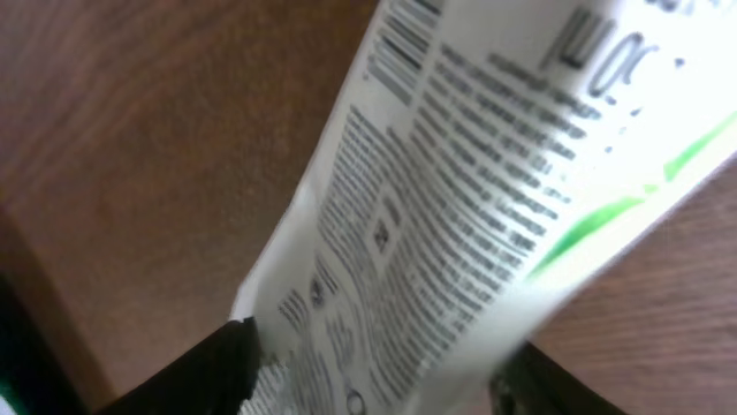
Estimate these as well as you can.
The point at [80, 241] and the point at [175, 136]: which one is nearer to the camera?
the point at [175, 136]
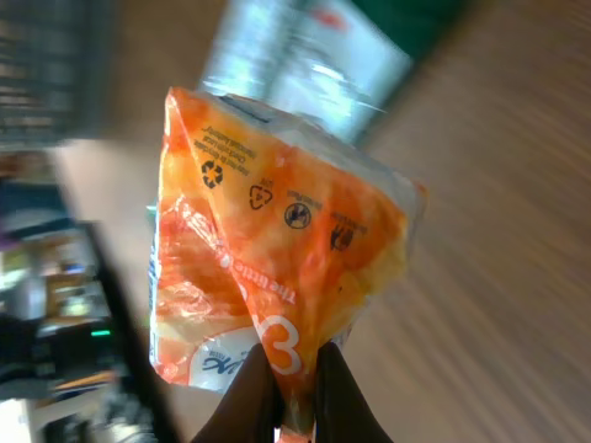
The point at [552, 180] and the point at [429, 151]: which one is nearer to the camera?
the point at [552, 180]
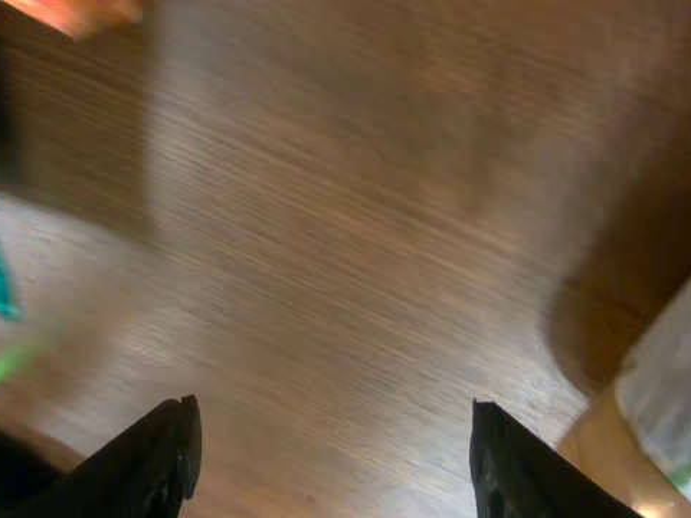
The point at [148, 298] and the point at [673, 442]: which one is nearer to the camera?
the point at [673, 442]
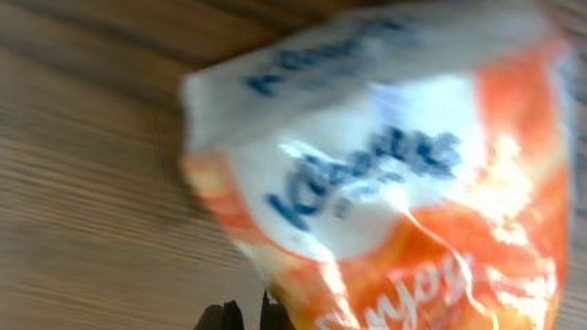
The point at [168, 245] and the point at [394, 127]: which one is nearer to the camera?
the point at [394, 127]
